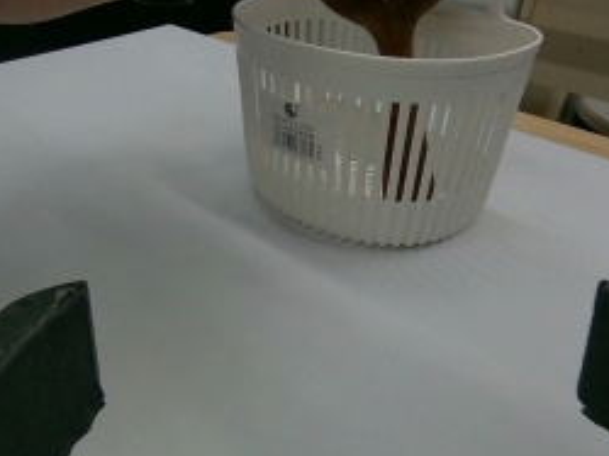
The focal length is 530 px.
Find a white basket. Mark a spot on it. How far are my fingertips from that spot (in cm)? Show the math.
Where the fingertips would meet: pixel (333, 298), depth ≈ 11.2 cm
White basket: pixel (386, 132), depth ≈ 24.1 cm
Forward = object depth - fingertip depth = 24.1 - 11.2 = 12.9 cm
Right of the fingertips ≈ 3.4 cm
Down from the fingertips ≈ -6.8 cm
Total distance = sqrt(forward^2 + right^2 + down^2) = sqrt(12.9^2 + 3.4^2 + (-6.8)^2) = 15.0 cm
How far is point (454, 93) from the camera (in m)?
0.232
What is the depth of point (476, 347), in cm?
23.0
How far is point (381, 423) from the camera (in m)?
0.198
